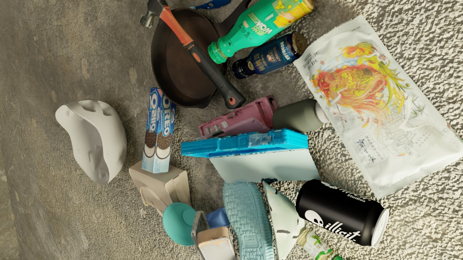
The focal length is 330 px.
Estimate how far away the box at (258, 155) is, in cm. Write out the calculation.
Endpoints: (181, 154), (308, 150)
Real span ≈ 25.7 cm
Apparent span = √((308 − 181)² + (154 − 150)²) = 127 px
Distance = focal length × real span / apparent span = 330 × 25.7 / 127 = 66.8 cm
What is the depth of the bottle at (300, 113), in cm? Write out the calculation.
Endpoints: (273, 126), (322, 110)
Real span ≈ 9.8 cm
Apparent span = √((322 − 273)² + (126 − 110)²) = 52 px
Distance = focal length × real span / apparent span = 330 × 9.8 / 52 = 62.2 cm
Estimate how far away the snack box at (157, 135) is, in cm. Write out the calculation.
Endpoints: (161, 90), (151, 172)
Real span ≈ 22.4 cm
Apparent span = √((161 − 151)² + (172 − 90)²) = 83 px
Distance = focal length × real span / apparent span = 330 × 22.4 / 83 = 89.1 cm
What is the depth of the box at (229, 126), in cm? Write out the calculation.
Endpoints: (181, 146), (277, 108)
Real span ≈ 22.7 cm
Apparent span = √((277 − 181)² + (146 − 108)²) = 103 px
Distance = focal length × real span / apparent span = 330 × 22.7 / 103 = 72.7 cm
